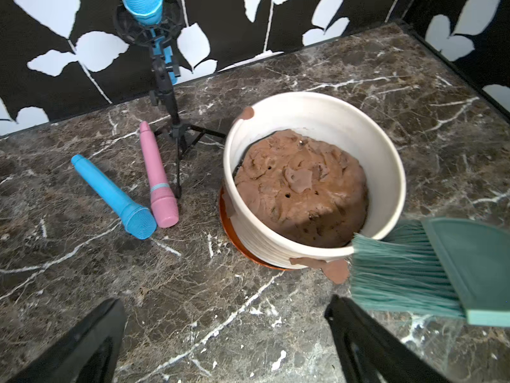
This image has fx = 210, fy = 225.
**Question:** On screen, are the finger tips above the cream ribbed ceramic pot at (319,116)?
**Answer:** No

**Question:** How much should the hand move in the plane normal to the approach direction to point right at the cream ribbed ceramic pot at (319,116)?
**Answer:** Right: 5.4 inches and up: 1.2 inches

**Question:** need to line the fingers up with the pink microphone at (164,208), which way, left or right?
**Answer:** Left

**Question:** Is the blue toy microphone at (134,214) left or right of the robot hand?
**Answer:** Left

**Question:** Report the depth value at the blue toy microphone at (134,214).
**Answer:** 14.2 inches

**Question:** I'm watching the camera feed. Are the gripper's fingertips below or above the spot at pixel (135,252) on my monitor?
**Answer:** Below

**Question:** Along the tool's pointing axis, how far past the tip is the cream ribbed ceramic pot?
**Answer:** 10.3 inches

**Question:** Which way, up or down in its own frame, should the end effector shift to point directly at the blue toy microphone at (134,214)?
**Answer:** Down

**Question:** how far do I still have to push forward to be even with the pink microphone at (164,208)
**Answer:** 9.8 inches

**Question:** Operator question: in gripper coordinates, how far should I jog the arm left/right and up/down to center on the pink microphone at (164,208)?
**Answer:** Left: 4.1 inches and down: 4.3 inches

